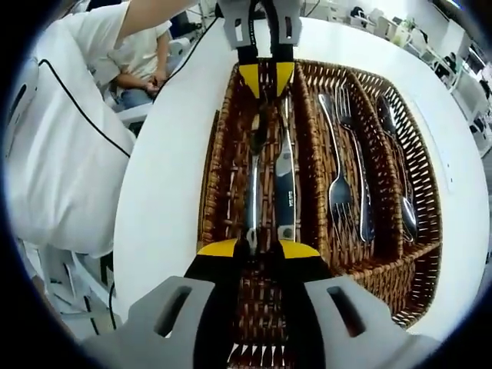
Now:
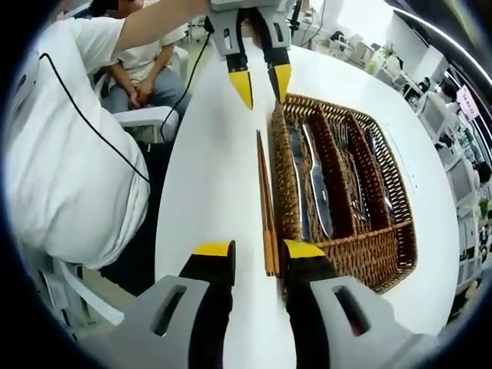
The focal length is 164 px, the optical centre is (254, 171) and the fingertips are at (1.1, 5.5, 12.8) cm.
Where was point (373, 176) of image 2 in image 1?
[386, 167]
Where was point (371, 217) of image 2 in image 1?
[377, 234]
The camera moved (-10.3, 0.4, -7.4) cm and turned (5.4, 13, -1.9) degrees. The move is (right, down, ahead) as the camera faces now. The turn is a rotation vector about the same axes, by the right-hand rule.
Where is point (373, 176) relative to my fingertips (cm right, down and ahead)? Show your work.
Same point in image 1: (386, 167)
Lens distortion: too large to triangulate
Depth by eye ≈ 22.6 cm
Right of the camera ≈ 20.4 cm
Down from the camera ≈ 0.9 cm
Offset = (right, down, depth) - fingertips = (20.4, 0.9, 22.6) - (1.1, 5.5, 12.8) = (19.3, -4.6, 9.8) cm
Between the fingers? no
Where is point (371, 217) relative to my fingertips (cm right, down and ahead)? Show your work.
Same point in image 1: (377, 234)
Lens distortion: too large to triangulate
Depth by eye ≈ 21.7 cm
Right of the camera ≈ 19.8 cm
Down from the camera ≈ 7.8 cm
Offset = (right, down, depth) - fingertips = (19.8, 7.8, 21.7) - (1.1, 5.5, 12.8) = (18.7, 2.3, 8.9) cm
Between the fingers? no
